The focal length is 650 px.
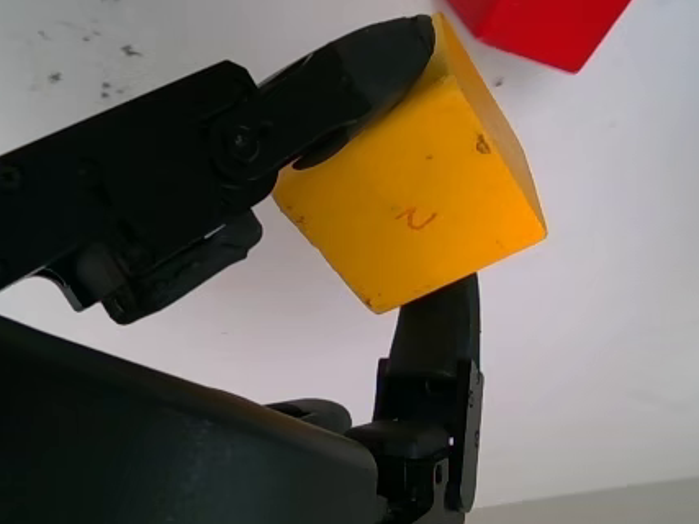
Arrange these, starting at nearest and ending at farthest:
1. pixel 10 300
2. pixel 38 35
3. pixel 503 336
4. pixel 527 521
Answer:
pixel 38 35, pixel 10 300, pixel 503 336, pixel 527 521

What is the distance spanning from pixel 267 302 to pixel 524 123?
164 millimetres

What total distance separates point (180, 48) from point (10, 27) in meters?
0.059

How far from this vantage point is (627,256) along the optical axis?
16.21 inches

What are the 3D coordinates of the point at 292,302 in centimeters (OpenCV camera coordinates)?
(-3.3, 2.3, 36.5)

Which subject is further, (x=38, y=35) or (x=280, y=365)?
(x=280, y=365)

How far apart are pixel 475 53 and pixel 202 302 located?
187 mm

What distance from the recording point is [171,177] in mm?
85

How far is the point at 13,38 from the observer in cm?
22.6

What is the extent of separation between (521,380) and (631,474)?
0.315m

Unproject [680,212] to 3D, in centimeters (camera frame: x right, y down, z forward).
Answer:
(19.8, -3.0, 39.1)

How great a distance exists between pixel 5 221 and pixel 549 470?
2.152 feet

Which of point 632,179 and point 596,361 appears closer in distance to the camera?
point 632,179

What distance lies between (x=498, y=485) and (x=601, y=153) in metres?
0.409

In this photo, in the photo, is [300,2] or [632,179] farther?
[632,179]

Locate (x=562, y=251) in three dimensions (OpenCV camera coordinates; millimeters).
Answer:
(127, -6, 389)

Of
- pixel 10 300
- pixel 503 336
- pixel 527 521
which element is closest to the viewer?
pixel 10 300

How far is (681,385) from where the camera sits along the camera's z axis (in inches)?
22.41

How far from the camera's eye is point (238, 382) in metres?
0.412

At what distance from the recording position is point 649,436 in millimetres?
642

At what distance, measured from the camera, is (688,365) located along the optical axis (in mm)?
546

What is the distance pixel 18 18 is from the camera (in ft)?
0.726

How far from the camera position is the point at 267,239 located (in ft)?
1.067
